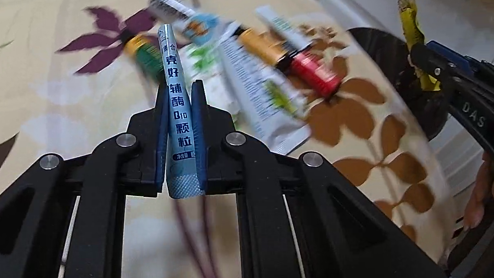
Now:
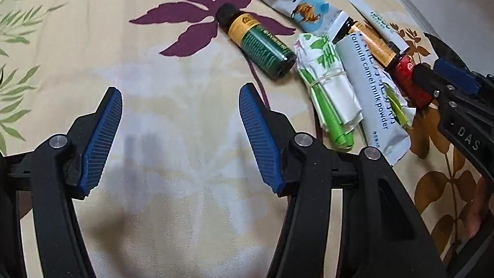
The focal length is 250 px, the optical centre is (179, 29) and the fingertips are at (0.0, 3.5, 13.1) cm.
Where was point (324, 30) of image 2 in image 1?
[215, 40]
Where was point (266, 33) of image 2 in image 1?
[148, 51]
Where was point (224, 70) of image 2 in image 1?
[122, 81]
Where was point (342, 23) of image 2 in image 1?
[231, 32]
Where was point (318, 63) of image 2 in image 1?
[194, 68]
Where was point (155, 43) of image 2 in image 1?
[74, 65]
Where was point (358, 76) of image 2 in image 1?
[232, 75]
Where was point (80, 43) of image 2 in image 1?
[22, 69]
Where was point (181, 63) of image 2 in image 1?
[91, 79]
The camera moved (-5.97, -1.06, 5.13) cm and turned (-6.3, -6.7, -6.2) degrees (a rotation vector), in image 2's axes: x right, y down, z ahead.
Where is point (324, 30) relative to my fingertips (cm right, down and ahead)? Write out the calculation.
Match in image 1: (215, 40)
Lens distortion: too large to triangulate
Depth ≈ 18.7 cm
Right of the camera ≈ 12.3 cm
Down from the camera ≈ 0.1 cm
Offset = (right, down, depth) − fingertips = (12.3, 0.1, 18.7) − (0.0, 3.5, 13.1) = (12.3, -3.4, 5.6) cm
Would the fingertips close on that exact spot? no
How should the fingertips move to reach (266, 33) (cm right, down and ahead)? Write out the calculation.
Match in image 1: (148, 51)
Lens distortion: small
Corrected for the turn = (148, 51) rotated by (6.3, 6.7, 6.2) degrees = (177, 22)
Shift in x = 177 − 266 = -89 px
Pixels from centre = 177 − 179 = -2 px
Depth = (focal length × move right − pixels from centre × move ahead) ÷ shift = (250 × (-5.97) − (-2) × 5.13) ÷ (-89) = (-1492.5 − (-10.26)) ÷ (-89) = -1482.24 ÷ (-89) = 16.7 cm
Right of the camera ≈ 6.0 cm
Down from the camera ≈ 0.3 cm
Offset = (right, down, depth) − fingertips = (6.0, 0.3, 16.7) − (0.0, 3.5, 13.1) = (6.0, -3.2, 3.6) cm
Would the fingertips close on that exact spot? no
